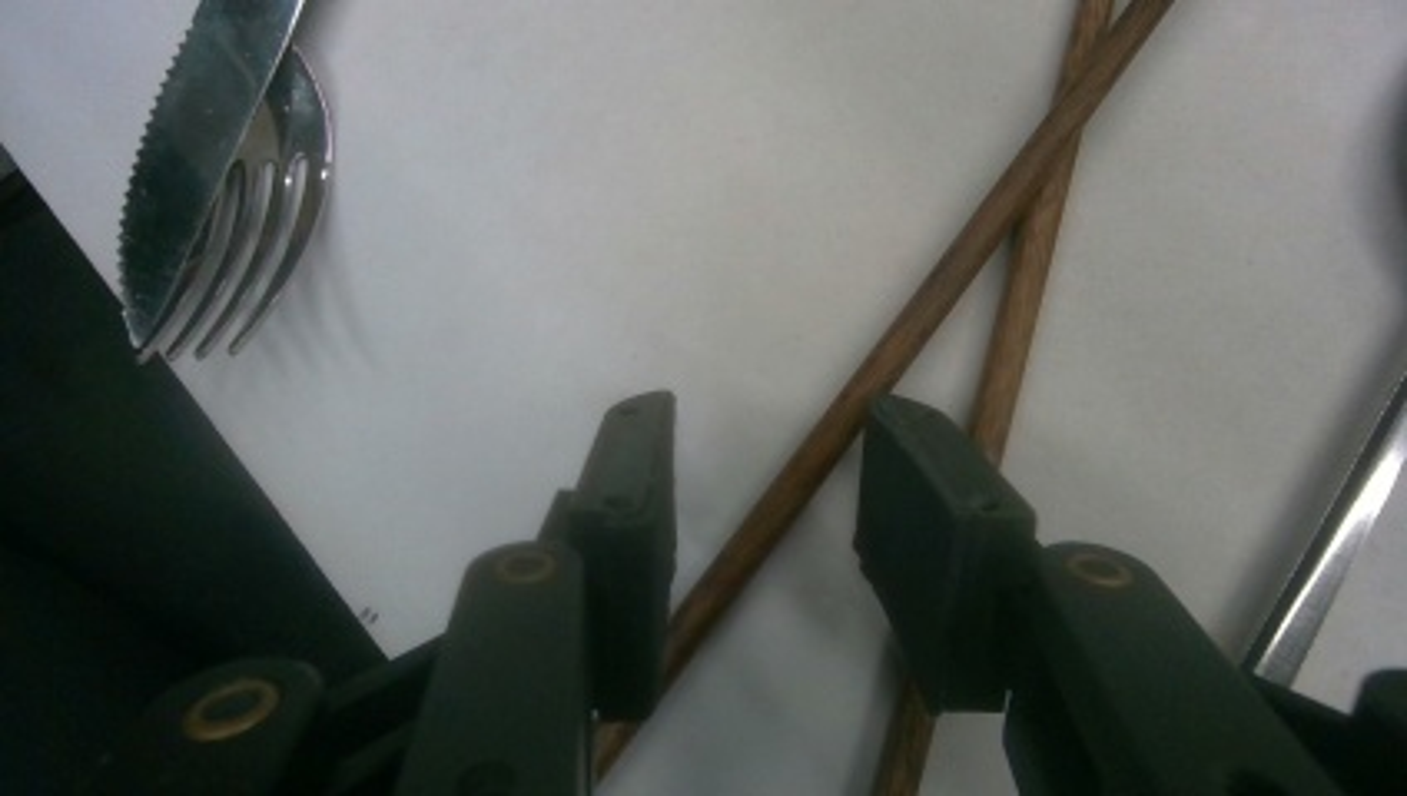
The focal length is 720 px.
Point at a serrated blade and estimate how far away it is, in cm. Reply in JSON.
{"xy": [237, 38], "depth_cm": 12.7}
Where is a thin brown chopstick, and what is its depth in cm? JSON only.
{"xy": [774, 512], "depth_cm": 11.3}
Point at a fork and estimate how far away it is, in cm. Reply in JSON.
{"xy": [267, 210], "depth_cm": 12.7}
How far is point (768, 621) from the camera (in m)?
0.115
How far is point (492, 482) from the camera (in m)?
0.121
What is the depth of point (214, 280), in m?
0.126
